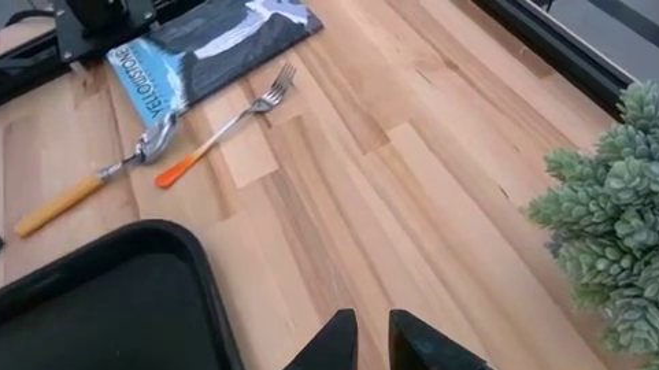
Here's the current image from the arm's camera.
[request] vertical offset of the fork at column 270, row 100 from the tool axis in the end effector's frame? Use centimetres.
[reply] It's 4 centimetres up.
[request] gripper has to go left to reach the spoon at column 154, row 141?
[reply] yes
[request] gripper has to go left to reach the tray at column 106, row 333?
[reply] yes
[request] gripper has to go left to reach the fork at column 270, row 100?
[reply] yes
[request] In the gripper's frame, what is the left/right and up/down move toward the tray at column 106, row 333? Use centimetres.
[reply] It's 19 centimetres left and 13 centimetres down in the gripper's frame.
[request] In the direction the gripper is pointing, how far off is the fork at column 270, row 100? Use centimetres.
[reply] Roughly 37 centimetres ahead of the tips.
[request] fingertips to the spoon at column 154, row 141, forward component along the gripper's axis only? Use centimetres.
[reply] Looks like 35 centimetres.
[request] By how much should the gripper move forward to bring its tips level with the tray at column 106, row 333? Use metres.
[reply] Approx. 0.21 metres.
